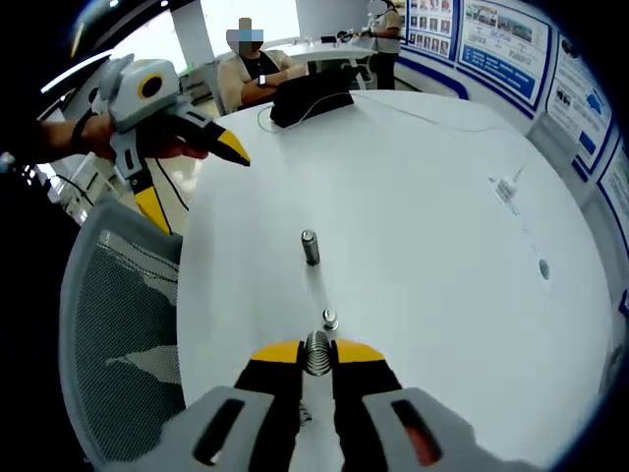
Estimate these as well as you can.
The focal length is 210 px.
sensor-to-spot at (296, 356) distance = 8.4 centimeters.
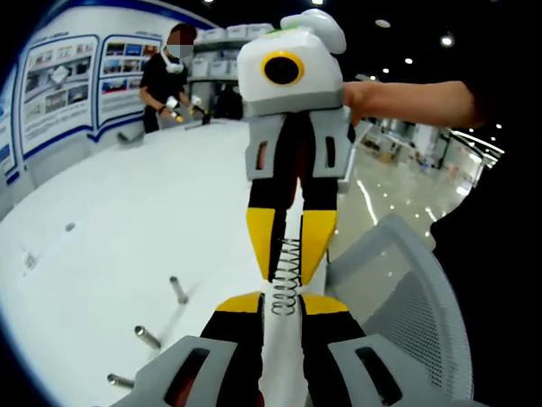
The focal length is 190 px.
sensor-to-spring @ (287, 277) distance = 11.3 centimeters.
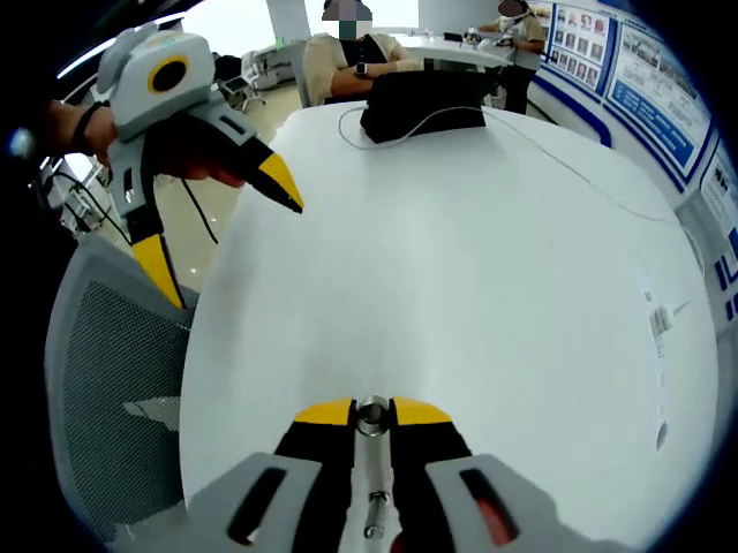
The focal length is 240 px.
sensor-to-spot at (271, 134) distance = 190.0 centimeters.
